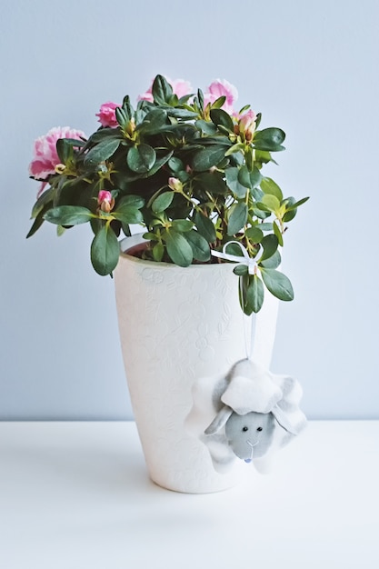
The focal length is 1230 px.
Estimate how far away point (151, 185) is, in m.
1.09
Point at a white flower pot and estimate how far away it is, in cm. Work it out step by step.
Pixel: (182, 354)
Edge pixels: (180, 267), (182, 491)
Span in pixels = √((182 - 180)² + (491 - 267)²) = 224 px
True span ≈ 20.1 cm
Distance = focal length × true span / span in pixels = 1230 × 20.1 / 224 = 110.4 cm
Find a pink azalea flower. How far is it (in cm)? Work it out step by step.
Pixel: (49, 151)
Edge pixels: (31, 175), (68, 126)
Span in pixels = √((68 - 31)² + (175 - 126)²) = 61 px
True span ≈ 5.6 cm
Distance = focal length × true span / span in pixels = 1230 × 5.6 / 61 = 112.9 cm
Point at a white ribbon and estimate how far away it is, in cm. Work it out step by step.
Pixel: (237, 258)
Edge pixels: (212, 250), (257, 263)
Span in pixels = √((257 - 212)² + (263 - 250)²) = 47 px
True span ≈ 4.1 cm
Distance = focal length × true span / span in pixels = 1230 × 4.1 / 47 = 107.3 cm
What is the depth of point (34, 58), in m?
1.26
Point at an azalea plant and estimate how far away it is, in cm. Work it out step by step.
Pixel: (172, 184)
Edge pixels: (35, 146), (292, 217)
Span in pixels = √((292 - 35)² + (217 - 146)²) = 267 px
True span ≈ 23.2 cm
Distance = focal length × true span / span in pixels = 1230 × 23.2 / 267 = 106.9 cm
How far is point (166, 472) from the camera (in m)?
1.16
